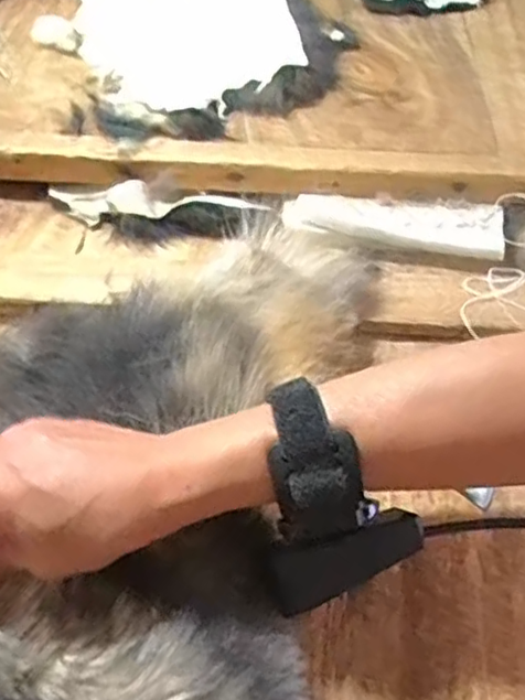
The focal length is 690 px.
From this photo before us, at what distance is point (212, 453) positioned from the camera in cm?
28.9

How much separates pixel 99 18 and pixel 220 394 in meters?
0.417

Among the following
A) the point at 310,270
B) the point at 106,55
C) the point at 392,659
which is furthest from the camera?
the point at 106,55

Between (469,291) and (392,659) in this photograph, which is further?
(469,291)

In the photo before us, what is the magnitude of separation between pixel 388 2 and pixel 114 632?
570mm

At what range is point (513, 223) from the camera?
48.2cm

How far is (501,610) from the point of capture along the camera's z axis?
32.7 centimetres

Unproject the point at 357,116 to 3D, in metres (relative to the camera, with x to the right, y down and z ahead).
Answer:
(0.072, -0.176, 0.514)

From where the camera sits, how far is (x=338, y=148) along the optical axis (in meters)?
0.488

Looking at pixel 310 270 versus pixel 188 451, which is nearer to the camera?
pixel 188 451

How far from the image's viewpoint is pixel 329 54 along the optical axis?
0.549 m

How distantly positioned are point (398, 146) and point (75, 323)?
25.8cm

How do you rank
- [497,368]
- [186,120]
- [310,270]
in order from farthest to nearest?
[186,120]
[310,270]
[497,368]

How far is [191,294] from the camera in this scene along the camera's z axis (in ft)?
1.317

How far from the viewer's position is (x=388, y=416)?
278 mm

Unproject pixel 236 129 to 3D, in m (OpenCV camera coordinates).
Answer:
(-0.019, -0.162, 0.504)

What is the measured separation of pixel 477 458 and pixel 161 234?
0.286 meters

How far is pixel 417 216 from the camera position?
0.469 metres

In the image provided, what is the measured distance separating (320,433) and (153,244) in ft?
0.831

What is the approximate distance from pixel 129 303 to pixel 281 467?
16.7 centimetres

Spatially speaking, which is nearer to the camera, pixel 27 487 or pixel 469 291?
pixel 27 487

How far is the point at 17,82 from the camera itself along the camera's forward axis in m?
0.550

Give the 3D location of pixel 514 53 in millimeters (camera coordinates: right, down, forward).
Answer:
(216, -255, 576)
